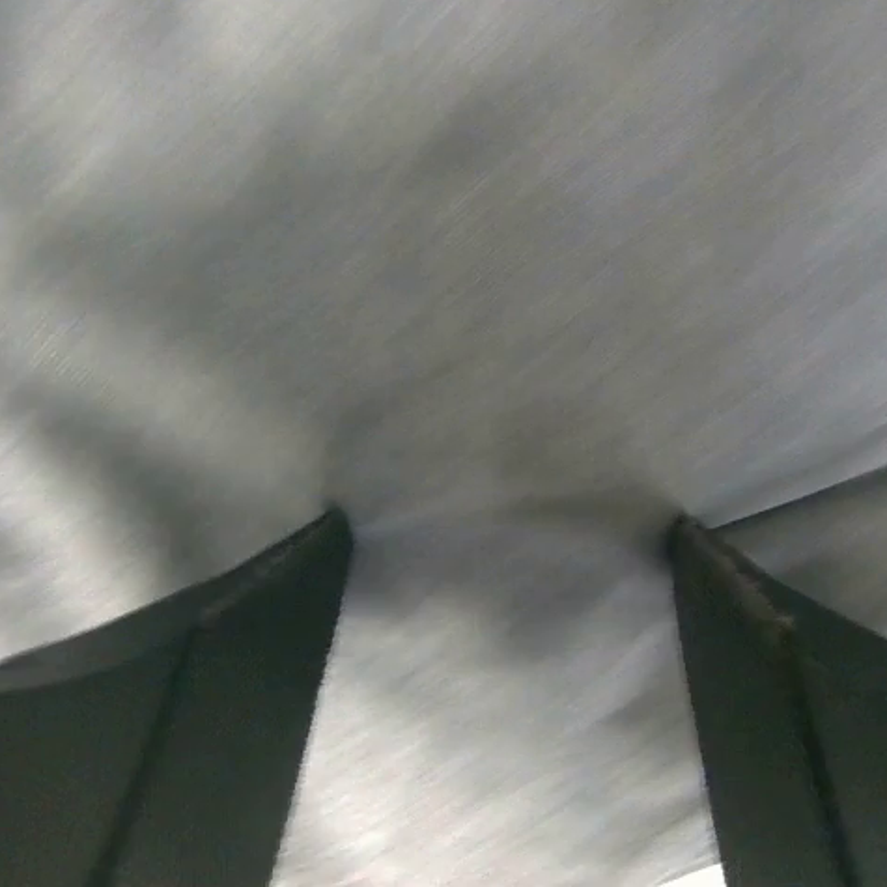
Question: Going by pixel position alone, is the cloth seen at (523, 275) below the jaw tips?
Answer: No.

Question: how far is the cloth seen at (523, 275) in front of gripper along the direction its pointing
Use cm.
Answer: Roughly 2.1cm ahead of the tips.

